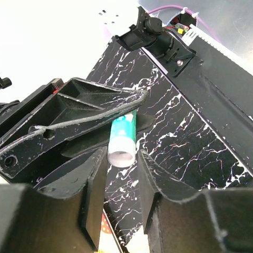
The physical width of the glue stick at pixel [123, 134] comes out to 19 mm.
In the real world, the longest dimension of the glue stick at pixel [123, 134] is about 39 mm.
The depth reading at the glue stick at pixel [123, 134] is 143 mm.
